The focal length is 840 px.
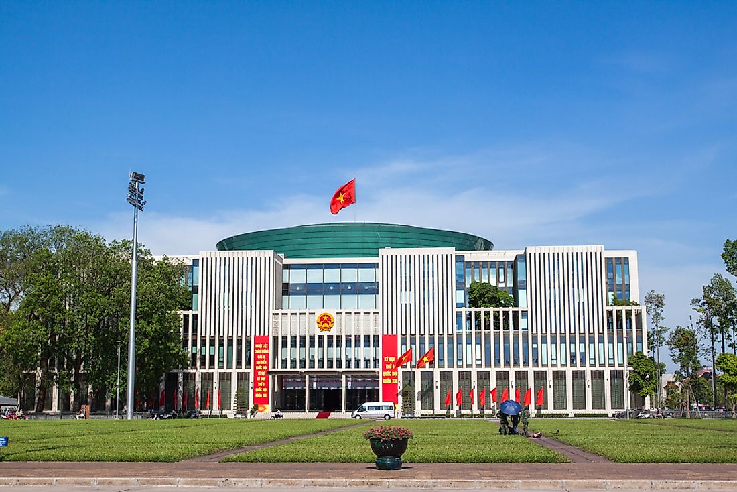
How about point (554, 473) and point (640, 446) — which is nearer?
point (554, 473)

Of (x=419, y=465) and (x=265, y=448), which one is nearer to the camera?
(x=419, y=465)

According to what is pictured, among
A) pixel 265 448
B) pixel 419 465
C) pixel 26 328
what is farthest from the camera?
pixel 26 328

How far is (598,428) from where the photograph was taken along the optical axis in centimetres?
5119

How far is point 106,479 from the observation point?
19234 millimetres

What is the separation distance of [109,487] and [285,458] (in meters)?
7.00

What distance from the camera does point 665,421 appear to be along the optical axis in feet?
242

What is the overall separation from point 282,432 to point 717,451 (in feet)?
72.9

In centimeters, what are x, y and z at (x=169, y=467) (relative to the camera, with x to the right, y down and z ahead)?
(-521, 581, 2209)

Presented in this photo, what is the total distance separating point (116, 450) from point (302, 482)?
37.0ft

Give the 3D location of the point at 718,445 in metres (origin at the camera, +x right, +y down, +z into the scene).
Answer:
(13.04, 7.43, 31.39)

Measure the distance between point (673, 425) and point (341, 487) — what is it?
47325 millimetres

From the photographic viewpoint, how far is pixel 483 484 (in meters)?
18.7

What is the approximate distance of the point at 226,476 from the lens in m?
19.7

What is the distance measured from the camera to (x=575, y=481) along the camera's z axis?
1894 centimetres

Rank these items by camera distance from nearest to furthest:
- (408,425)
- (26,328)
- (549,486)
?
(549,486) < (408,425) < (26,328)

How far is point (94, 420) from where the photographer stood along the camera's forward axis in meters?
68.1

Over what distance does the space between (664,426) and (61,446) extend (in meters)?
40.8

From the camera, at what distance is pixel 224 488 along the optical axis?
18.5m

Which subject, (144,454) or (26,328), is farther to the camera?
(26,328)

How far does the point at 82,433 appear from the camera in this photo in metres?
41.4

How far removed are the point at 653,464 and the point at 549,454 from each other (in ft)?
11.2

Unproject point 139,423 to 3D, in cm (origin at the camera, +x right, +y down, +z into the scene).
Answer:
(-1610, 1247, 5928)
